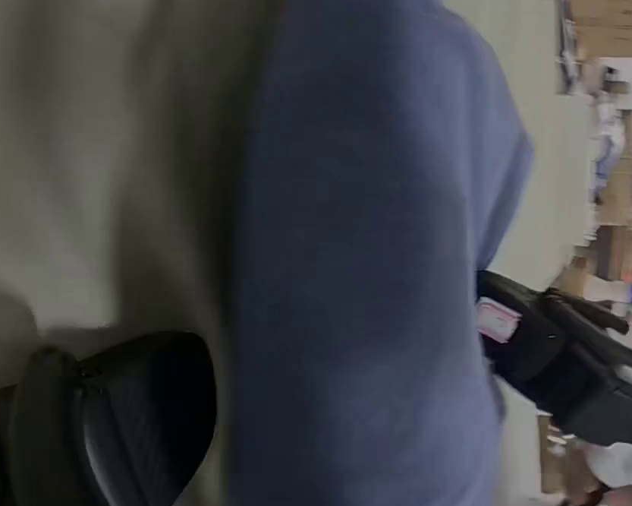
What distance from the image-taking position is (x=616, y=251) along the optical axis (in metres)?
2.06

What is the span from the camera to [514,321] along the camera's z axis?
187 mm

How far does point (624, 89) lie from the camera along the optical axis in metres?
2.19

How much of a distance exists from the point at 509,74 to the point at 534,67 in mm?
139

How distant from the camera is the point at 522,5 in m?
0.33

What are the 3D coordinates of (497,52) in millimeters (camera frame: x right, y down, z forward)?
(132, -147, 274)

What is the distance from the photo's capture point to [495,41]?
0.875 feet

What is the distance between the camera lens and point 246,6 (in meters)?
0.10

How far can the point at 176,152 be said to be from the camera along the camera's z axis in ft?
0.30

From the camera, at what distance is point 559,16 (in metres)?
0.58

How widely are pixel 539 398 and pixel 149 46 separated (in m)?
0.20

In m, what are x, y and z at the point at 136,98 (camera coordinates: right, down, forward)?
(-0.038, -0.028, 0.081)

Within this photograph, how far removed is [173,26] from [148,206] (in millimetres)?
38

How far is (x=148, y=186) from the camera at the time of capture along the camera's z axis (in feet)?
0.29

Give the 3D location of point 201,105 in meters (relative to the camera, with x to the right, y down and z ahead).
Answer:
(-0.027, -0.032, 0.094)
